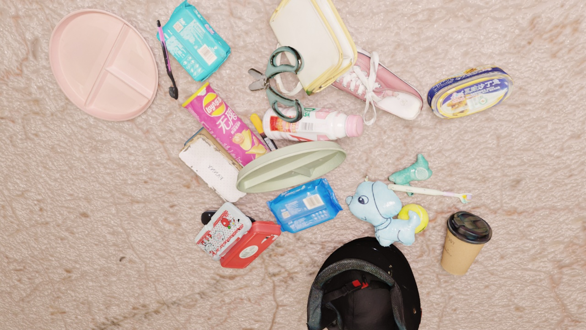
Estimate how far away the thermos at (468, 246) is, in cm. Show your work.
Edges: (480, 217), (443, 268)
True size across the line of sight: about 14.0 cm
Size in pixels = sqrt((480 - 443)^2 + (268 - 217)^2) = 63 px
Focal length: about 420 px
Depth = focal length * true size / size in pixels = 420 * 14.0 / 63 = 93.3 cm
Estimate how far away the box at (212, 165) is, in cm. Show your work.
Edges: (188, 139), (244, 195)
True size across the line of sight: about 17.5 cm
Size in pixels = sqrt((244 - 188)^2 + (195 - 139)^2) = 79 px
Depth = focal length * true size / size in pixels = 420 * 17.5 / 79 = 93.0 cm
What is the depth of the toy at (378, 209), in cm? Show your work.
Edges: (356, 188), (412, 243)
True size across the line of sight: about 17.0 cm
Size in pixels = sqrt((412 - 356)^2 + (243 - 188)^2) = 78 px
Depth = focal length * true size / size in pixels = 420 * 17.0 / 78 = 91.5 cm
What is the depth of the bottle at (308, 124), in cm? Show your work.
Edges: (262, 124), (363, 124)
True size across the line of sight: about 19.6 cm
Size in pixels = 363 - 262 = 101 px
Depth = focal length * true size / size in pixels = 420 * 19.6 / 101 = 81.5 cm
